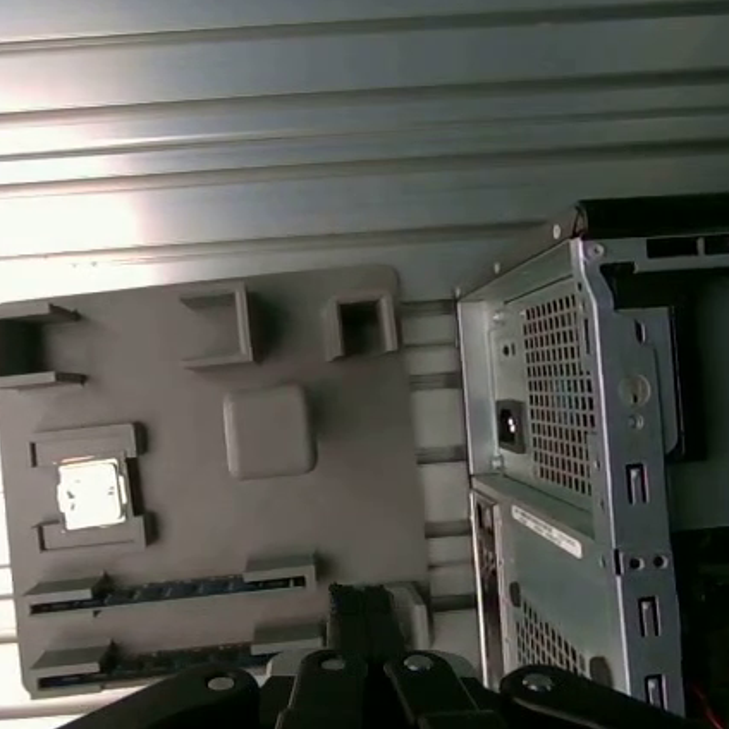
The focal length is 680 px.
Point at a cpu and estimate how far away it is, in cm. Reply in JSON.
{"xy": [93, 492], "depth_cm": 34.5}
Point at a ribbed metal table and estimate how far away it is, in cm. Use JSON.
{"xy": [282, 90], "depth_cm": 37.4}
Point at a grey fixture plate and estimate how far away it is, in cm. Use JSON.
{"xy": [282, 521], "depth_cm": 35.8}
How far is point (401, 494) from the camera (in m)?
0.361
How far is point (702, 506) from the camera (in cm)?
20.9
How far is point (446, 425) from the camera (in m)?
0.367
